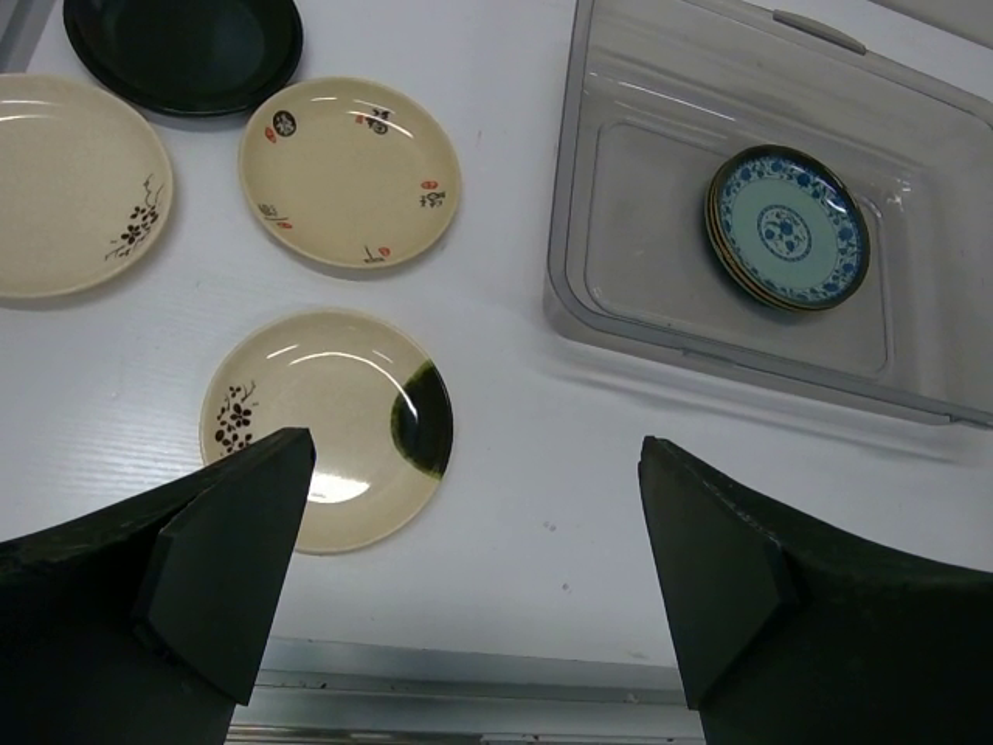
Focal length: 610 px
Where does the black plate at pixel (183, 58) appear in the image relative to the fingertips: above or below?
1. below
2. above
2. above
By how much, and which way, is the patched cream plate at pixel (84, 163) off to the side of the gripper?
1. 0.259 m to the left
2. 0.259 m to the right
1. 0.259 m to the left
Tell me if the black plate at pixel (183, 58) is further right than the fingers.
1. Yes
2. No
2. No
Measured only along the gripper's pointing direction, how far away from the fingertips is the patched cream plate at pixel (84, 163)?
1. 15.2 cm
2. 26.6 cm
2. 26.6 cm
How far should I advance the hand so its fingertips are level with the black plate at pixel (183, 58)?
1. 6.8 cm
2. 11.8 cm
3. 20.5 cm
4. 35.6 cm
4. 35.6 cm
